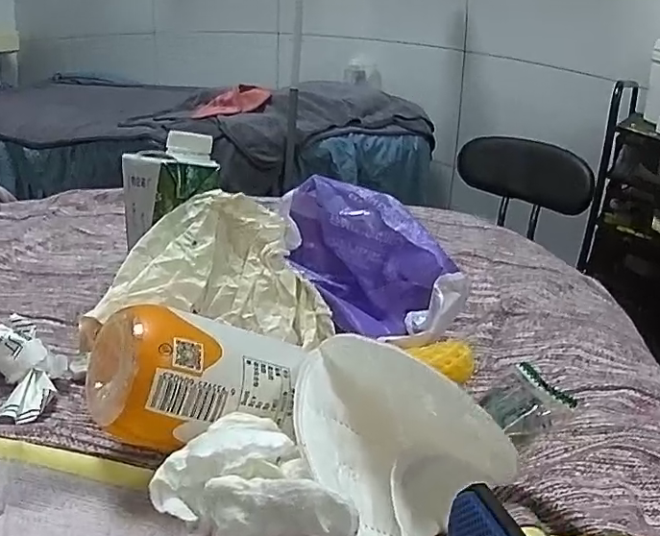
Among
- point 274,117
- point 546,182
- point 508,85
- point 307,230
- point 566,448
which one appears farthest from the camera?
point 508,85

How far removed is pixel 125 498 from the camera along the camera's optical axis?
22.5cm

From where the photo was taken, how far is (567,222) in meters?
1.245

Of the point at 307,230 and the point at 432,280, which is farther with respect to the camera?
the point at 307,230

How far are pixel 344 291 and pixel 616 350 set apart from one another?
19.9 centimetres

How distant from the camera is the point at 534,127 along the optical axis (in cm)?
131.7

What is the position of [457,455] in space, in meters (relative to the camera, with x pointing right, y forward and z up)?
(0.052, 0.218, -0.071)

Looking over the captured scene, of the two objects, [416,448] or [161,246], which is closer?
[416,448]

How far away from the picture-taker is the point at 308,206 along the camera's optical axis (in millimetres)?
419

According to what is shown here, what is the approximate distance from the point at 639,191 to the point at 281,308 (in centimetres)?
68.4

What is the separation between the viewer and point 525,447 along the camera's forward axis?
1.010 ft

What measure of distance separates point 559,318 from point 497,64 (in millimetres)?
1081

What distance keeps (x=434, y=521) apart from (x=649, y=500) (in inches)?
4.68

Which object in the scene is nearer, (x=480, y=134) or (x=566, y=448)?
(x=566, y=448)

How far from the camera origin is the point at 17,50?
8.357 ft

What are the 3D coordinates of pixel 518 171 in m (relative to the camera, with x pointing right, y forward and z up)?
(0.394, 1.173, 0.202)

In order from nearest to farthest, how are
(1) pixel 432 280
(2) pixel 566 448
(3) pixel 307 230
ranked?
1. (2) pixel 566 448
2. (1) pixel 432 280
3. (3) pixel 307 230

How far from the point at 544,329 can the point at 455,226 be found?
182 millimetres

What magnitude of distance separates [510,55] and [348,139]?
0.548m

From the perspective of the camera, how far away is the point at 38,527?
20.7 cm

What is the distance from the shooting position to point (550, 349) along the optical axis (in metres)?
0.382

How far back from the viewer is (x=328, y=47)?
158.7cm

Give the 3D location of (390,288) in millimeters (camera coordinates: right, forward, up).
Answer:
(40, 383, -13)
